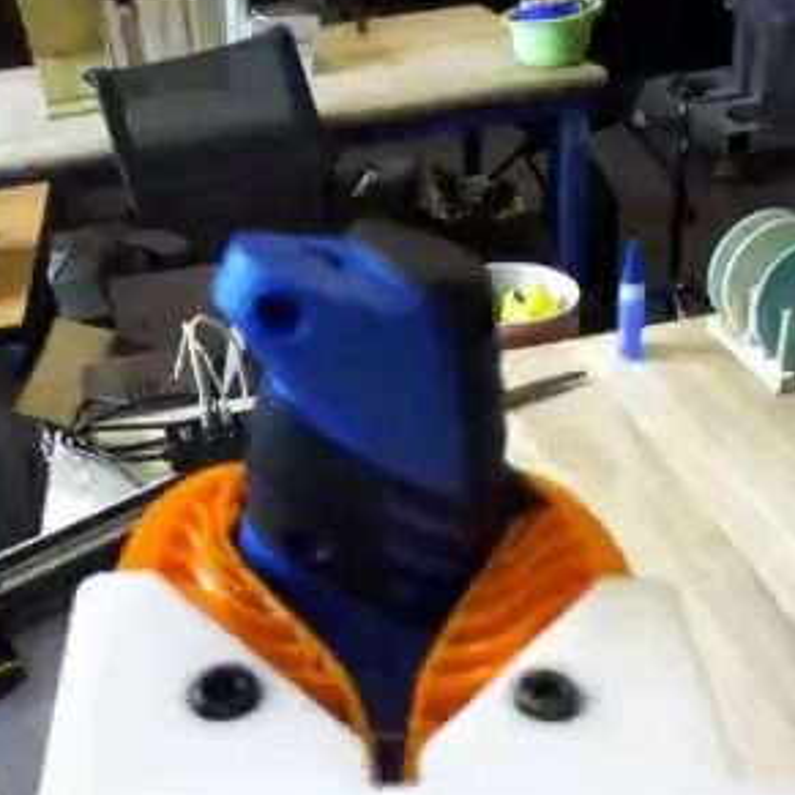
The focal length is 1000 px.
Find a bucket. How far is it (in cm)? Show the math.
Position in the image: (553, 39)
Endpoints: (513, 43), (591, 27)
Apparent span = √((591 − 513)² + (43 − 27)²) = 80 px
Actual span ≈ 15.9 cm
Depth = focal length × actual span ÷ apparent span = 1000 × 15.9 ÷ 80 = 198.8 cm
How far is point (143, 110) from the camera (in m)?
1.700
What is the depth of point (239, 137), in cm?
175.2
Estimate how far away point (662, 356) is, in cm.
85.8
